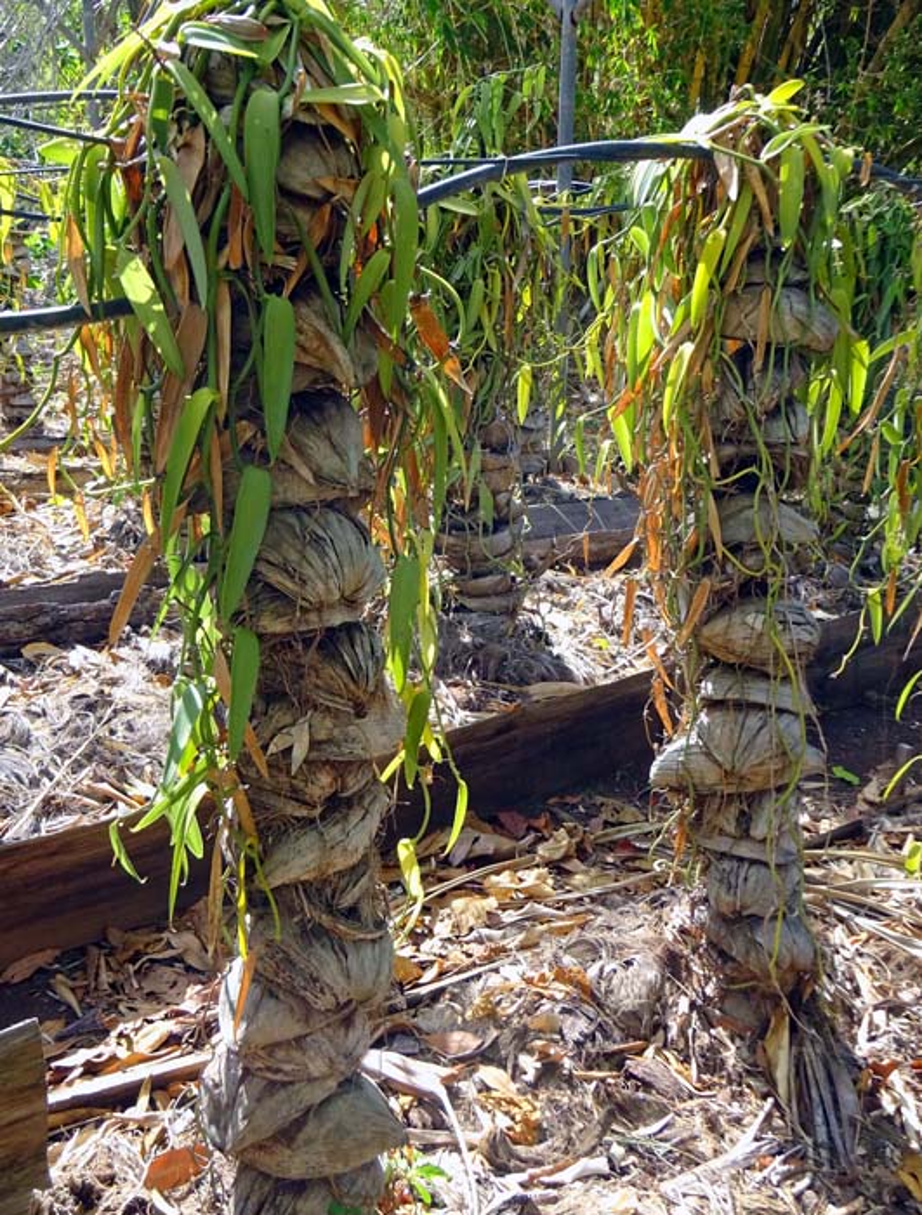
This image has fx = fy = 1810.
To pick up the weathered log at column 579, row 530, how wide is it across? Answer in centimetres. 16.2
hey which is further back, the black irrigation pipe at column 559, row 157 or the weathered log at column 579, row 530 weathered log
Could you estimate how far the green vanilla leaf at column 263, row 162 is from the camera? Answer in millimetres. 1769
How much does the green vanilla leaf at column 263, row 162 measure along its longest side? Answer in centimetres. 16.9
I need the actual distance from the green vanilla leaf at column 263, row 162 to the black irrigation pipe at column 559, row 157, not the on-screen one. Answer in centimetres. 45.2
